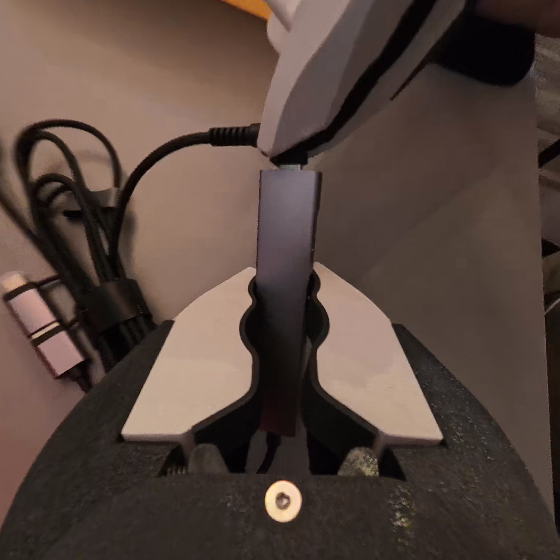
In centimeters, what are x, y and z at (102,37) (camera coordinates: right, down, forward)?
(-12.1, -16.5, 21.6)

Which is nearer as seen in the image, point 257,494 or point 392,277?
point 257,494

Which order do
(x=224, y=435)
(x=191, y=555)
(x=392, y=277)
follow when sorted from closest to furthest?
1. (x=191, y=555)
2. (x=224, y=435)
3. (x=392, y=277)

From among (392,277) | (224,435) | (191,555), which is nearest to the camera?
(191,555)

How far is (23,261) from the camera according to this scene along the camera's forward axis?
16.5cm

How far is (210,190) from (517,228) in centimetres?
23.9

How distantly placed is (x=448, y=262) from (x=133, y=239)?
0.696ft

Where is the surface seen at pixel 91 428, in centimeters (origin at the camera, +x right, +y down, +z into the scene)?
(-4.0, 3.1, 6.3)

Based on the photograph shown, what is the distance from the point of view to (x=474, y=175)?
0.809ft

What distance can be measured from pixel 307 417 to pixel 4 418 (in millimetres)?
156

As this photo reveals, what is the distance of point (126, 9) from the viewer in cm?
22.7

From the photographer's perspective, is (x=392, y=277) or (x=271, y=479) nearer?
(x=271, y=479)

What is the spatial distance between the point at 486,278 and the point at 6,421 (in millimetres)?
299

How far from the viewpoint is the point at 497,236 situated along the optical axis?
0.763 ft

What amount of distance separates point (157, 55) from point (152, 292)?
172 mm

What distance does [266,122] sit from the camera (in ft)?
0.316

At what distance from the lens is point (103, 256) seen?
159mm

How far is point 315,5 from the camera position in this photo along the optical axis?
7.7 cm

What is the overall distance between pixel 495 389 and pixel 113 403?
22.4 cm

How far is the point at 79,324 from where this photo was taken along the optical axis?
0.158m

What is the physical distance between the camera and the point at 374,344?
85 mm

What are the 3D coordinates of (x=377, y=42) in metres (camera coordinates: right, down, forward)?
(0.028, -0.066, 0.087)
